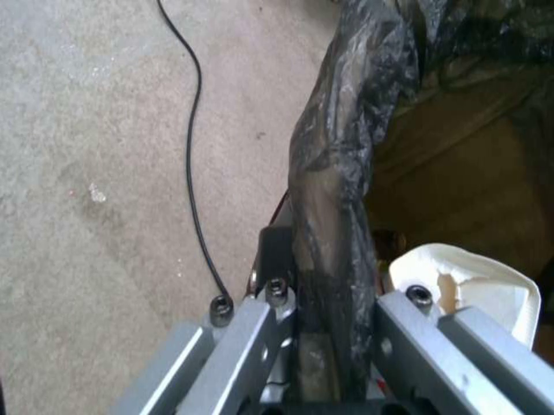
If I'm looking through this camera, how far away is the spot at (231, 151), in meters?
0.462 m

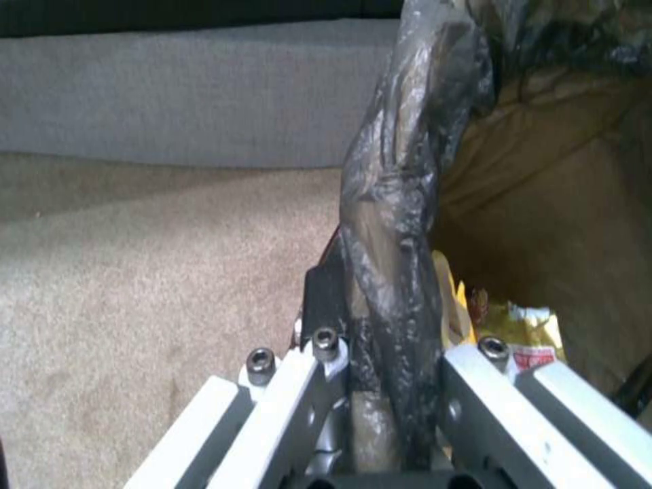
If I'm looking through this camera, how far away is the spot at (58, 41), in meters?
0.389 m

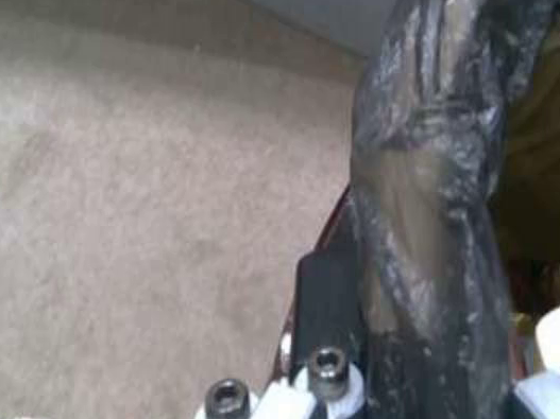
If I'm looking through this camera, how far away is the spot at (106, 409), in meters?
0.420 m

